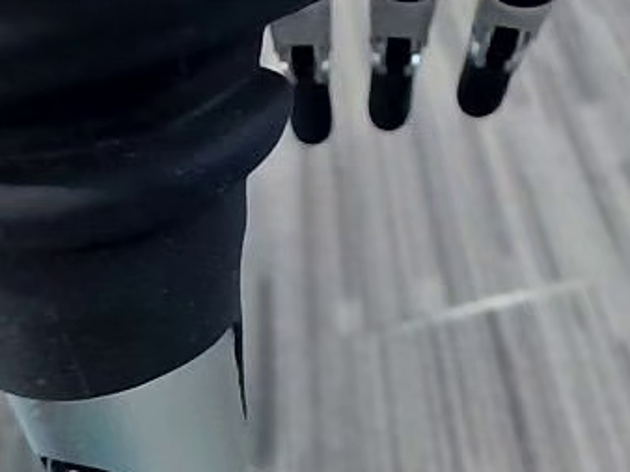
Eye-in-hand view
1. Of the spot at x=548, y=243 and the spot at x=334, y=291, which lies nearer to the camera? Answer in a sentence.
The nearer one is the spot at x=548, y=243.
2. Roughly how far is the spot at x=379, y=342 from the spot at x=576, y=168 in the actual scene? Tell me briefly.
Around 35.5 centimetres.
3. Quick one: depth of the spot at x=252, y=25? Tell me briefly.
Roughly 8.4 centimetres.
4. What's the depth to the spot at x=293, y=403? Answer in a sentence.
The spot at x=293, y=403 sits about 76.5 centimetres away.
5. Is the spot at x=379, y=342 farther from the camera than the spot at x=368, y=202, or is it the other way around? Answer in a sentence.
It's the spot at x=368, y=202.
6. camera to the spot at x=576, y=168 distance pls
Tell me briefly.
Depth: 72.8 centimetres.
